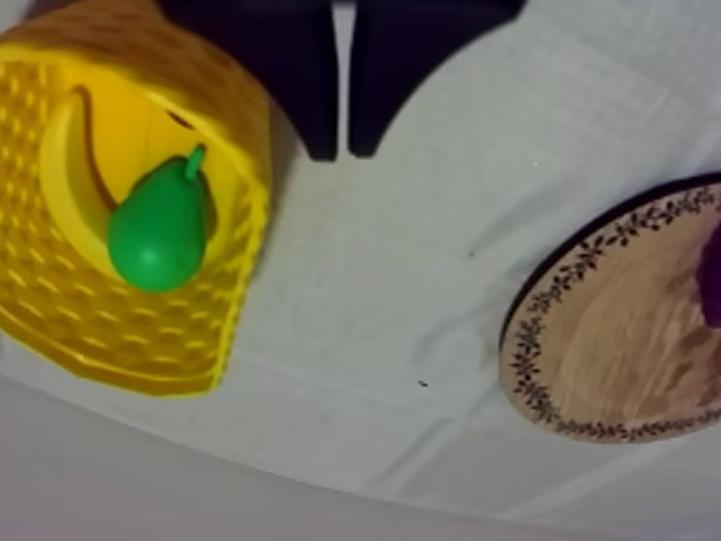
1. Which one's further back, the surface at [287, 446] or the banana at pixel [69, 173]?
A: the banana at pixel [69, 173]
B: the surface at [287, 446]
B
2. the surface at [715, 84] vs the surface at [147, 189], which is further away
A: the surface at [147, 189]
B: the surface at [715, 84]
A
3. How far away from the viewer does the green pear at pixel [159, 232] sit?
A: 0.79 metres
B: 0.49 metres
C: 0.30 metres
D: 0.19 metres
C
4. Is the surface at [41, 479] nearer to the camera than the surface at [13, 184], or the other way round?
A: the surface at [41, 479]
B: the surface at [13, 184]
B
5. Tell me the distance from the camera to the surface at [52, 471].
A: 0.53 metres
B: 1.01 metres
A
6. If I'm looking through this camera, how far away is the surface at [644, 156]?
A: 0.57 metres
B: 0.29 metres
B
